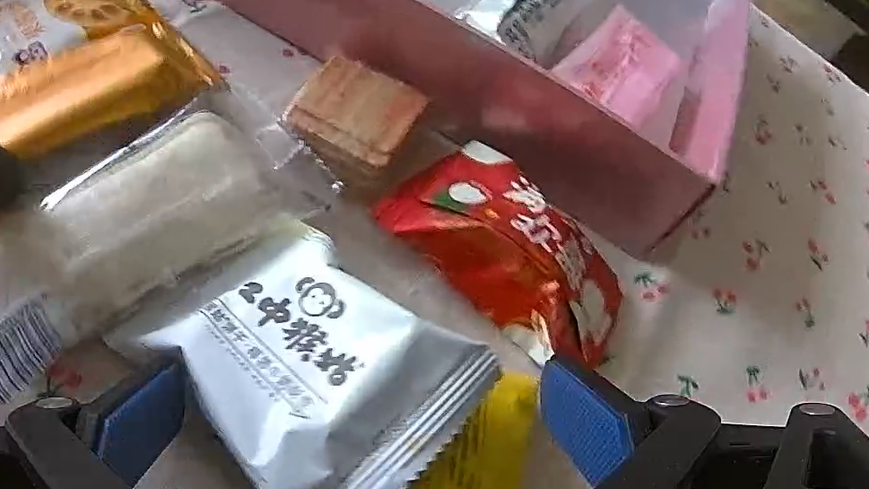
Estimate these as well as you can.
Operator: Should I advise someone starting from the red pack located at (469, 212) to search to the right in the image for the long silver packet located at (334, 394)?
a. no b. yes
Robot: a
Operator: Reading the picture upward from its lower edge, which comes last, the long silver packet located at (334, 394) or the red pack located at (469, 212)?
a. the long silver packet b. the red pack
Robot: b
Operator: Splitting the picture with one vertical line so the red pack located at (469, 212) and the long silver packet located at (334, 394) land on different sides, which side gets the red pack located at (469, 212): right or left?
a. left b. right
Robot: b
